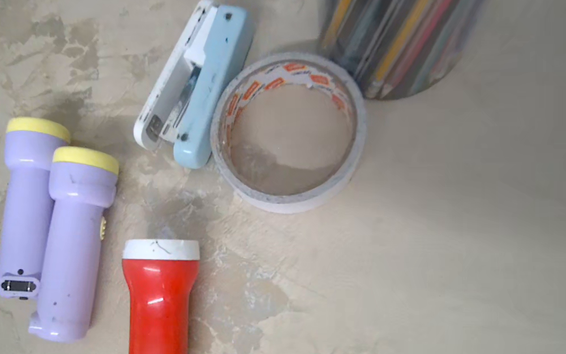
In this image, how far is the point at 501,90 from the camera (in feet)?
0.867

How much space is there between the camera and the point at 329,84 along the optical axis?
0.260m

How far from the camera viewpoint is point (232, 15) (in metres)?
0.263

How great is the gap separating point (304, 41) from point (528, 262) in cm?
17.8

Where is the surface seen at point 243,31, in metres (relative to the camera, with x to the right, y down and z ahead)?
(-0.029, -0.088, 0.267)

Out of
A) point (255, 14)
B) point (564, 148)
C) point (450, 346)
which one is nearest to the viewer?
point (450, 346)

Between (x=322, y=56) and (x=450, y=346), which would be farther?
(x=322, y=56)

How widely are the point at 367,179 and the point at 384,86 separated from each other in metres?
0.051

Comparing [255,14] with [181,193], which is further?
[255,14]

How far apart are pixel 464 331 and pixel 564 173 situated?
0.094 m

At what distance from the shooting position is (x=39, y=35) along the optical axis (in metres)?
0.317

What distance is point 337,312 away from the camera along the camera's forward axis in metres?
0.234

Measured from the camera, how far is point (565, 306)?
0.229 m

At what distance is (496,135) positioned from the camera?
257mm

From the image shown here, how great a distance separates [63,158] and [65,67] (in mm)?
115

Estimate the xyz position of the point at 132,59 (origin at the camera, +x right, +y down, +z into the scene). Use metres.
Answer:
(-0.121, -0.087, 0.297)

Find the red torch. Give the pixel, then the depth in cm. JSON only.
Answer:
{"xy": [158, 344], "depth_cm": 20.5}

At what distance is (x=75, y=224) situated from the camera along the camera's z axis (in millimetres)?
228
